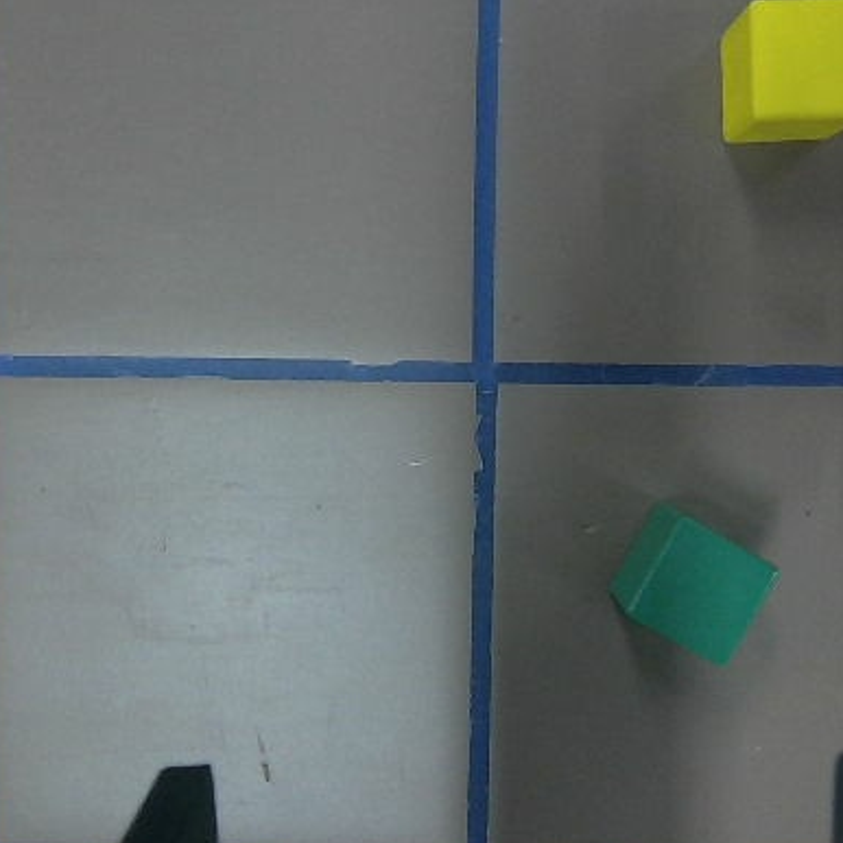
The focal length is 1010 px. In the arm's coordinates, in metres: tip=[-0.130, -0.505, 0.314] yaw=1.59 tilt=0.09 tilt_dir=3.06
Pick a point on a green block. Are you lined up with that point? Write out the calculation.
Green block: at (686, 584)
Going straight down, the gripper lands at: (464, 525)
Gap right in the image ≈ 0.093 m
Gap up in the image ≈ -0.021 m
Image right, in the arm's axes = (cos(yaw), sin(yaw)) = (cos(1.59), sin(1.59)) = (-0.019, 1.000)
Image up, in the arm's axes = (-sin(yaw), cos(yaw)) = (-1.000, -0.019)
Move = gap right × image right + gap up × image up = 0.093 × (-0.019, 1.000) + (-0.021) × (-1.000, -0.019) = (0.019, 0.093) m
New position = tip + move = (-0.130, -0.505) + (0.019, 0.093) = (-0.111, -0.412) m
Length of the move = √(0.019² + 0.093²) = 0.095 m
Lined up (within 0.02 m)? 0.095 ≥ 0.02, so no
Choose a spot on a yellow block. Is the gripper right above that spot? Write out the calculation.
Yellow block: at (798, 55)
Going straight down, the gripper lands at: (464, 525)
Gap right in the image ≈ 0.139 m
Gap up in the image ≈ 0.198 m
Image right, in the arm's axes = (cos(yaw), sin(yaw)) = (cos(1.59), sin(1.59)) = (-0.019, 1.000)
Image up, in the arm's axes = (-sin(yaw), cos(yaw)) = (-1.000, -0.019)
Move = gap right × image right + gap up × image up = 0.139 × (-0.019, 1.000) + 0.198 × (-1.000, -0.019) = (-0.201, 0.135) m
New position = tip + move = (-0.130, -0.505) + (-0.201, 0.135) = (-0.331, -0.370) m
Length of the move = √((-0.201)² + 0.135²) = 0.242 m
Lined up (within 0.02 m)? 0.242 ≥ 0.02, so no
